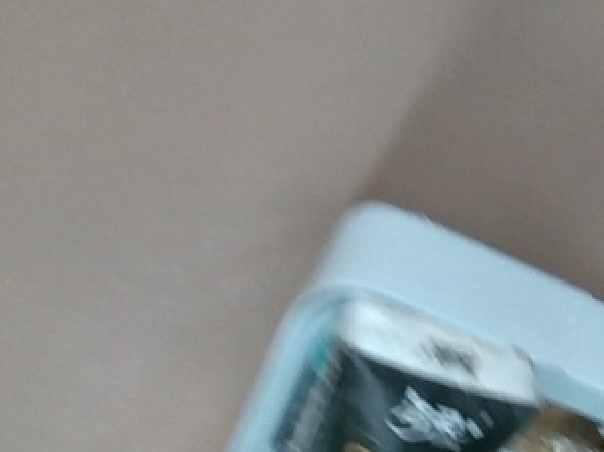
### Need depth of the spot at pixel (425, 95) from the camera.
311 millimeters

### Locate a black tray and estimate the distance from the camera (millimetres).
Not in the image

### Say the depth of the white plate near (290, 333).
No white plate in this image

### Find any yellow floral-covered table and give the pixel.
Not found

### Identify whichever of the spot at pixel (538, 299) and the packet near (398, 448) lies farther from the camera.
The spot at pixel (538, 299)

